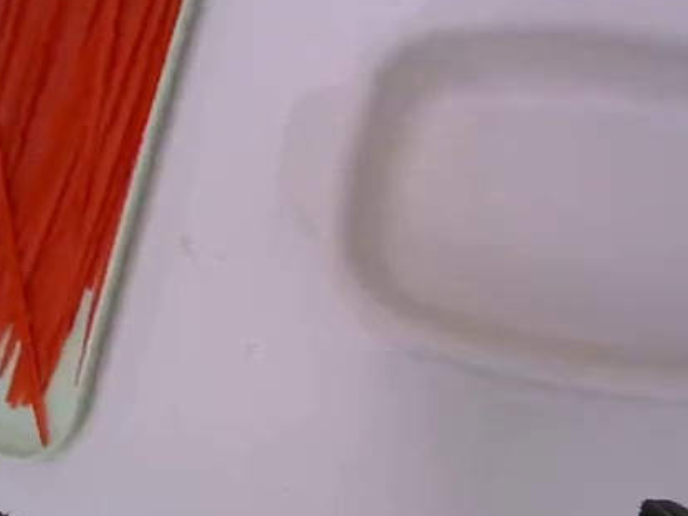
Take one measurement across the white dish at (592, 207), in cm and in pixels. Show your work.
Real size: about 14.1 cm
Edges: (577, 383), (620, 34)
Size in the image = sqrt((620 - 577)^2 + (383 - 34)^2) = 352 px
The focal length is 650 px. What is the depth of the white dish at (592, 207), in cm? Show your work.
Distance from the camera = focal length * real size / size in the image = 650 * 14.1 / 352 = 26.0 cm
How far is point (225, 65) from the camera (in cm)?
33.2
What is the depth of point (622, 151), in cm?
28.1
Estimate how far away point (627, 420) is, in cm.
27.3
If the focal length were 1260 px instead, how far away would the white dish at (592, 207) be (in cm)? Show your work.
Distance from the camera = focal length * real size / size in the image = 1260 * 14.1 / 352 = 50.5 cm
